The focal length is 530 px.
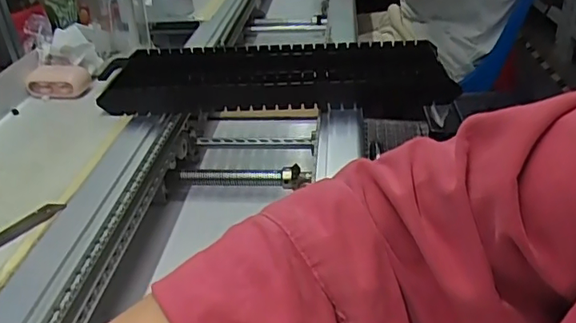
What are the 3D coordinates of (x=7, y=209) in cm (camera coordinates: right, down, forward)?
(-24.8, 4.3, 47.2)

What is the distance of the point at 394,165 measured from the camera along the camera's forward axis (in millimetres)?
292

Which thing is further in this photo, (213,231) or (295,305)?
(213,231)

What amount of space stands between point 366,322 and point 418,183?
0.250 feet

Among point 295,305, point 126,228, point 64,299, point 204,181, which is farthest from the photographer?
point 204,181

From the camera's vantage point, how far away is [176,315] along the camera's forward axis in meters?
0.248

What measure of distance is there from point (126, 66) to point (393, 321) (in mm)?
542

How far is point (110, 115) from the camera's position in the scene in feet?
2.053

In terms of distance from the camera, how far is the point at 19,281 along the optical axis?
1.314 ft

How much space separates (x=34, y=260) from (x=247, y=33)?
766 mm

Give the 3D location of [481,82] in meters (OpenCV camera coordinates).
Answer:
(0.472, -0.193, 1.303)

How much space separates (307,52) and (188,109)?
18.0 cm

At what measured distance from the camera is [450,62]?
1.371 metres

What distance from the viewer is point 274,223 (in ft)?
0.896

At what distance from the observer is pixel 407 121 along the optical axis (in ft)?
3.840

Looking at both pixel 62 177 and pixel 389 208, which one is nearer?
pixel 389 208

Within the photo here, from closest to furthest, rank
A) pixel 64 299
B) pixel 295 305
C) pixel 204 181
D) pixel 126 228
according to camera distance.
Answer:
pixel 295 305 < pixel 64 299 < pixel 126 228 < pixel 204 181

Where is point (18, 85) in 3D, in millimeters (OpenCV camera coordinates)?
(-333, -93, 659)

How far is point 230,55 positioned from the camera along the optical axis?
2.270ft

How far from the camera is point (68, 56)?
2.249 feet

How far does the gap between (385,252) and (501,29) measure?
126.5 cm

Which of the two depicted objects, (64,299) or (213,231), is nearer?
(64,299)

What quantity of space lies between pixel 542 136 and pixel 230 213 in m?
0.490
